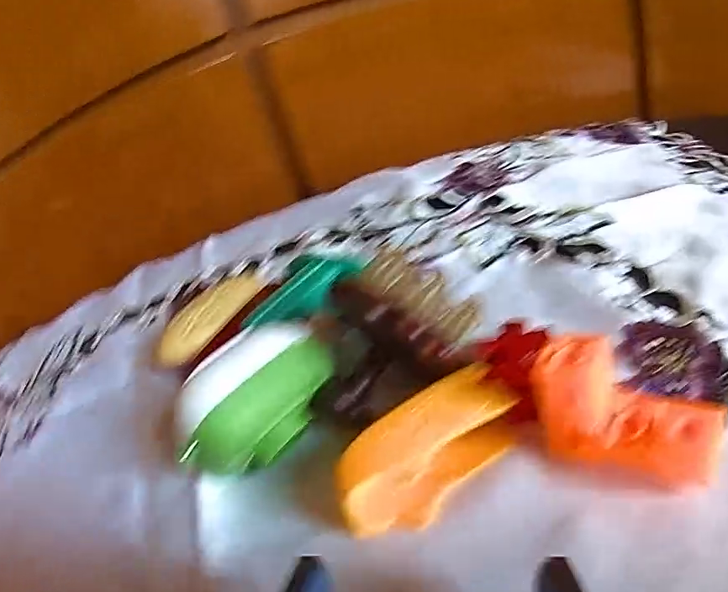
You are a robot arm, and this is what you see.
**Question:** How much distance separates the camera from point (424, 465)? Reply in plain English.
**Answer:** About 15.5 centimeters.

**Question:** Could you estimate how far point (604, 114) is from the camera? Reply in plain English.
**Answer:** Its depth is about 50.8 centimeters.

**Question:** how far is point (722, 298) from point (586, 295) in real life
Reply in plain English.
**Answer:** I get 7.0 centimeters.

